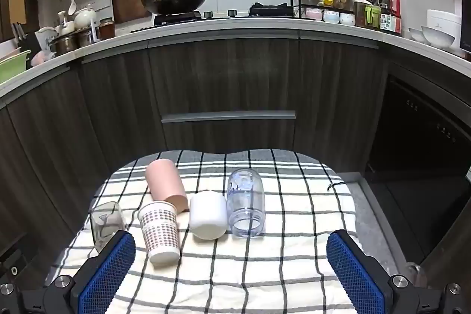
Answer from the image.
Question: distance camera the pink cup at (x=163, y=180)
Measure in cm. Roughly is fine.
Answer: Roughly 45cm.

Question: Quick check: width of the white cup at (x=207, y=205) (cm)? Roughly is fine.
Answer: About 6cm across.

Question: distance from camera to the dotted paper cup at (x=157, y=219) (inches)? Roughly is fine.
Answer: I'd estimate 14in.

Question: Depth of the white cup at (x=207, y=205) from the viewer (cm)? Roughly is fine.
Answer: The white cup at (x=207, y=205) sits about 39cm away.

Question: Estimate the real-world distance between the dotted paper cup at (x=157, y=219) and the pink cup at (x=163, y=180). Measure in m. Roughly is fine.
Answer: ~0.10m

